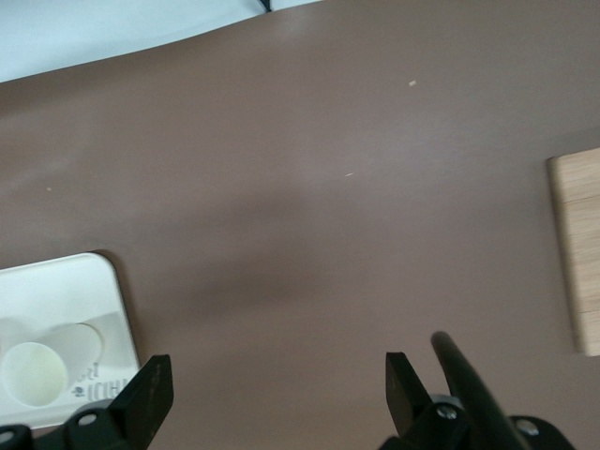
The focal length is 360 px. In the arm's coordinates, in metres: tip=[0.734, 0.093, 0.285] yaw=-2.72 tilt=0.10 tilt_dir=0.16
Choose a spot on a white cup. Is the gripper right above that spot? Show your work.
White cup: pixel (38, 369)
Where the gripper would land: (313, 253)
Error right in the image ≈ -0.314 m
Error up in the image ≈ -0.124 m
Image right, in the arm's axes = (cos(yaw), sin(yaw)) = (cos(-2.72), sin(-2.72)) = (-0.912, -0.409)
Image up, in the arm's axes = (-sin(yaw), cos(yaw)) = (0.409, -0.912)
Move = error right × image right + error up × image up = -0.314 × (-0.912, -0.409) + (-0.124) × (0.409, -0.912) = (0.236, 0.242) m
Goal = tip + move = (0.734, 0.093) + (0.236, 0.242) = (0.970, 0.335) m
Distance to move = √(0.236² + 0.242²) = 0.338 m
Lined up (within 0.02 m)? 0.338 ≥ 0.02, so no
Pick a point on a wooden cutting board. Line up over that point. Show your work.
Wooden cutting board: pixel (574, 172)
Where the gripper would land: (313, 253)
Error right in the image ≈ 0.295 m
Error up in the image ≈ 0.094 m
Image right, in the arm's axes = (cos(yaw), sin(yaw)) = (cos(-2.72), sin(-2.72)) = (-0.912, -0.409)
Image up, in the arm's axes = (-sin(yaw), cos(yaw)) = (0.409, -0.912)
Move = error right × image right + error up × image up = 0.295 × (-0.912, -0.409) + 0.094 × (0.409, -0.912) = (-0.231, -0.206) m
Goal = tip + move = (0.734, 0.093) + (-0.231, -0.206) = (0.503, -0.113) m
Distance to move = √((-0.231)² + (-0.206)²) = 0.310 m
Lined up before moving (within 0.02 m)? 0.310 ≥ 0.02, so no
